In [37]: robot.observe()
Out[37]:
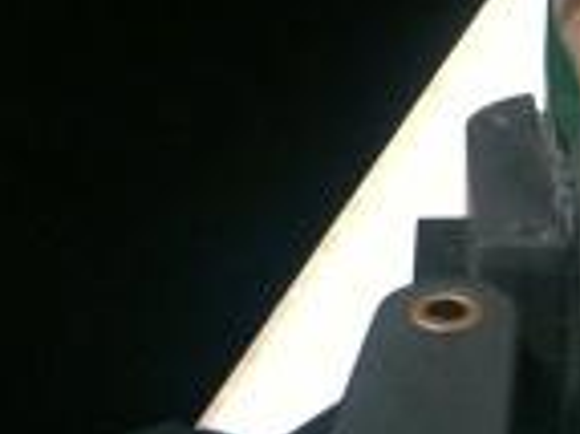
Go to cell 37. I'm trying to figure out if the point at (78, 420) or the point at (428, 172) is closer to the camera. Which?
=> point at (428, 172)
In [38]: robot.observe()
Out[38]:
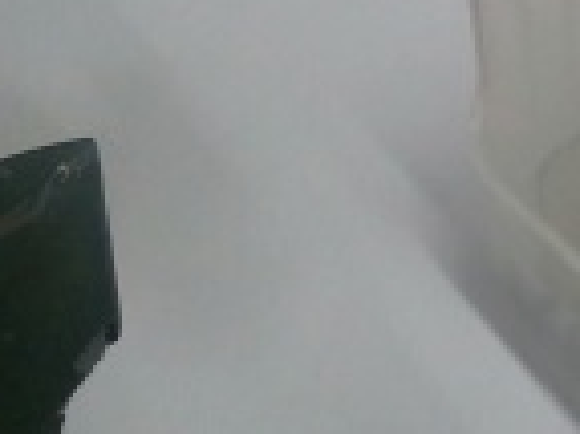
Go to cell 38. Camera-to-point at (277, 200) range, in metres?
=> 0.30
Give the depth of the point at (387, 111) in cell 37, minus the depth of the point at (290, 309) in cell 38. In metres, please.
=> 1.08
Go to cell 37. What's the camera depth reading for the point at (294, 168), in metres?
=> 1.32
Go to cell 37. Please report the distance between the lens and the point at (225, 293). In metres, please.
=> 1.33
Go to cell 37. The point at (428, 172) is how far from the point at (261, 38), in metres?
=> 0.82
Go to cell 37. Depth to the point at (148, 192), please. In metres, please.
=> 1.24
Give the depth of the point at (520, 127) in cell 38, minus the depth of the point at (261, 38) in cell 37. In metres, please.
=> -1.00
